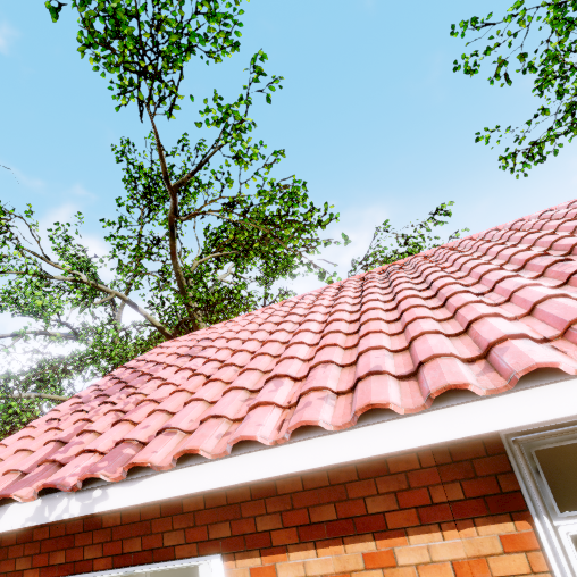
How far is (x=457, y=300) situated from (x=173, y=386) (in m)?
3.82

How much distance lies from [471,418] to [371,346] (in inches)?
48.9

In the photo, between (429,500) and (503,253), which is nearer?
(429,500)

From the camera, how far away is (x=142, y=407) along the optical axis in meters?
4.46

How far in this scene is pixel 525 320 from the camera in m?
3.00

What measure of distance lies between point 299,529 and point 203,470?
98cm

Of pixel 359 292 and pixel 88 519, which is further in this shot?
pixel 359 292

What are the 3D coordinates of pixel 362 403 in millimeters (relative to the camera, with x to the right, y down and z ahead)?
(508, 797, 2448)

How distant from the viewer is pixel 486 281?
167 inches

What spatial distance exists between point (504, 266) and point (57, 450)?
6.07m

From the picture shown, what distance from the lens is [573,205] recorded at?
6.85 meters

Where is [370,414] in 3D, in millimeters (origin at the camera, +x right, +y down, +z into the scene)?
(587, 905, 2554)

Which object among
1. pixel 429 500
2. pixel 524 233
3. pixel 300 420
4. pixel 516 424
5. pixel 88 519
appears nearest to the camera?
pixel 516 424

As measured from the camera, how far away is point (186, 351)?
6.84 metres

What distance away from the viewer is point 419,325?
137 inches

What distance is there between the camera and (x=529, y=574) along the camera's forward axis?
2357 mm

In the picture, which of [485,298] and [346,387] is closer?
[346,387]

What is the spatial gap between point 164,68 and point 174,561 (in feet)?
30.4

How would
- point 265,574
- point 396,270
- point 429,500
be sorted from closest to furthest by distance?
1. point 429,500
2. point 265,574
3. point 396,270

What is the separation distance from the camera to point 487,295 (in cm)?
392

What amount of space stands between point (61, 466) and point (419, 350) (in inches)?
150

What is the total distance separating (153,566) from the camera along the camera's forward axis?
3.28 metres

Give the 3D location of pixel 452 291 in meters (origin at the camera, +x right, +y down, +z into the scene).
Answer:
(1.87, 0.05, 4.14)
